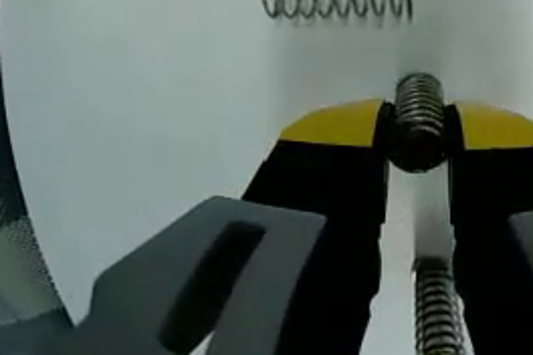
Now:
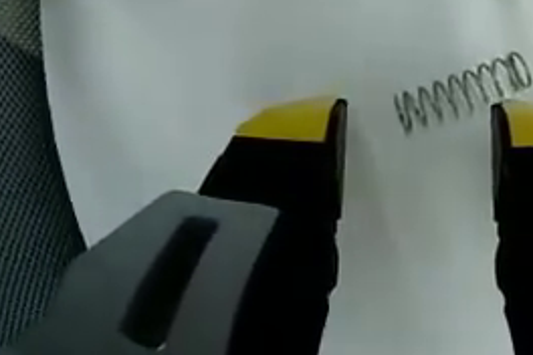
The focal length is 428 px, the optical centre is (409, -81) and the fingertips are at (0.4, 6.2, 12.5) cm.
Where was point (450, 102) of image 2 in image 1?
[326, 4]
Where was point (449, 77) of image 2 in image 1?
out of view
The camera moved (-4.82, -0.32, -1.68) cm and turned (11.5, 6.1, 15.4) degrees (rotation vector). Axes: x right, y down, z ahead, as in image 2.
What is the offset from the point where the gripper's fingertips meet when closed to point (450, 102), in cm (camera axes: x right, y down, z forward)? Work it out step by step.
Same point in image 1: (326, 4)
Lens distortion: noticeable, but triangulation still works here
Corrected for the turn = (326, 4) rotated by (-11.5, -6.1, -15.4) degrees = (311, 129)
Shift in x = 311 - 450 = -139 px
Pixels from centre = 311 - 409 = -98 px
Depth = (focal length · move right - pixels from centre · move ahead) / shift = (428 · (-4.82) - (-98) · (-1.68)) / (-139) = (-2062.96 - 164.64) / (-139) = -2227.6 / (-139) = 16.0 cm
Right of the camera ≈ 1.6 cm
Down from the camera ≈ 7.3 cm
From the fingertips = (right, down, depth) - fingertips = (1.6, 7.3, 16.0) - (0.4, 6.2, 12.5) = (1.2, 1.1, 3.5) cm
Between the fingers? no
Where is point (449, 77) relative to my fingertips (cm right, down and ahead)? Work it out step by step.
Same point in image 1: out of view, so can't triangulate
Depth by eye ≈ 16.2 cm
Right of the camera ≈ 1.6 cm
Down from the camera ≈ 6.3 cm
From the fingertips = (right, down, depth) - fingertips = (1.6, 6.3, 16.2) - (0.4, 6.2, 12.5) = (1.2, 0.1, 3.7) cm
Between the fingers? no
